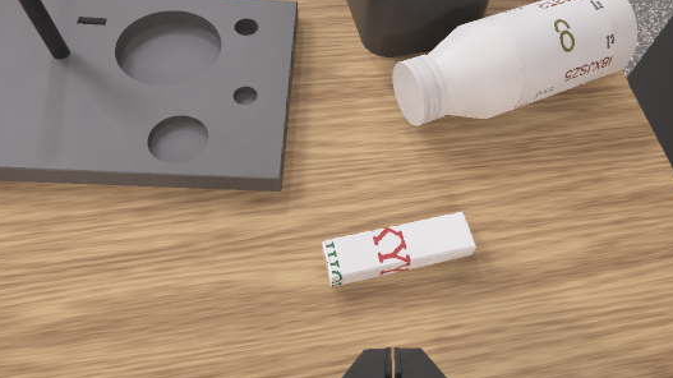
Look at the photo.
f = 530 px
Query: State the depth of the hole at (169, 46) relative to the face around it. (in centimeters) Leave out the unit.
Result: 0.8
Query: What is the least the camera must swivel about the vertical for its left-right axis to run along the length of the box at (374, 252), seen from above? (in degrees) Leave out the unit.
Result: 13
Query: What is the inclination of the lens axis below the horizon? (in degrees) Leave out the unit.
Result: 60
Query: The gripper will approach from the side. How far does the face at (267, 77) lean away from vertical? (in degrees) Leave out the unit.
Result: 90
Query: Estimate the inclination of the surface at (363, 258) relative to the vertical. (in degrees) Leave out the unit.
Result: 90
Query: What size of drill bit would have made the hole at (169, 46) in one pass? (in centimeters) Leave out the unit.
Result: 5.0
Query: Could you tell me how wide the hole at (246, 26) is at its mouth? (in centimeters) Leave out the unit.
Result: 1.2
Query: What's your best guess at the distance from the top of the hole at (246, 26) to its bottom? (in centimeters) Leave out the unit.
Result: 0.7
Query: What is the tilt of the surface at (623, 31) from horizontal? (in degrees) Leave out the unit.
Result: 44
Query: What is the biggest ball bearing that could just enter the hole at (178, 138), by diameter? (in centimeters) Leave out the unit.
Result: 2.6
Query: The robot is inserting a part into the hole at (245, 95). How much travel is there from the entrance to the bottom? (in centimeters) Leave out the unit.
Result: 0.4
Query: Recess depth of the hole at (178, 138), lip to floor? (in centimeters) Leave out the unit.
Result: 0.4
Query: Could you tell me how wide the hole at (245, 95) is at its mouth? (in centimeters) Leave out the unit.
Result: 1.1
